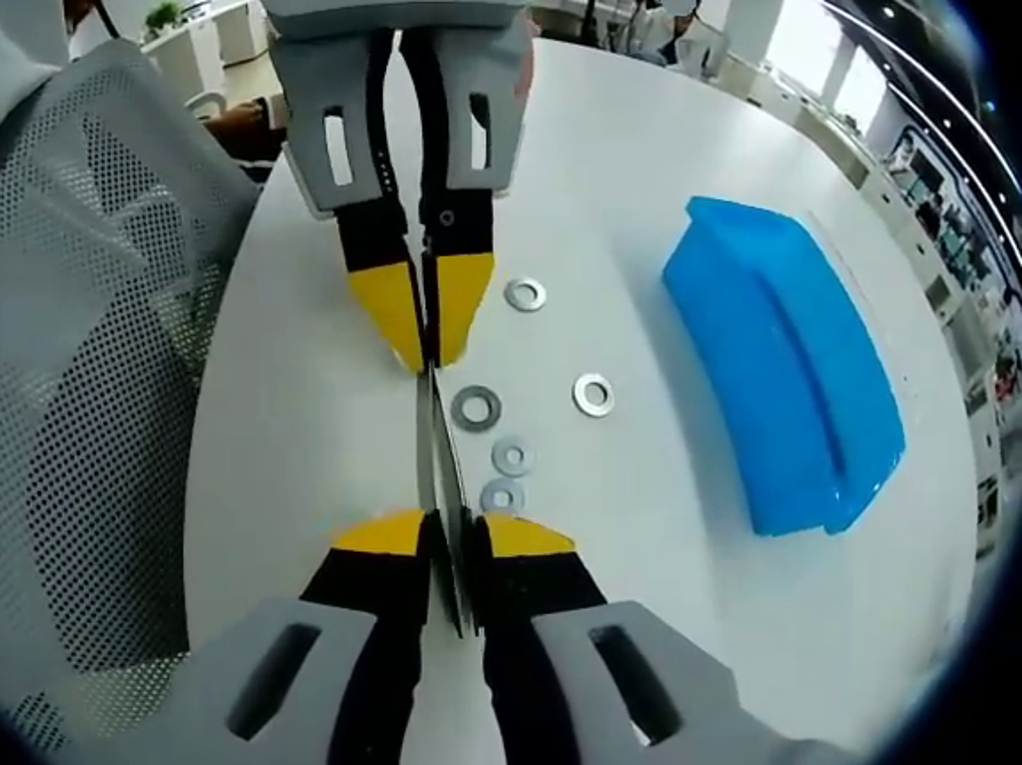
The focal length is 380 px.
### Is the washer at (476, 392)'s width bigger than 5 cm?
no

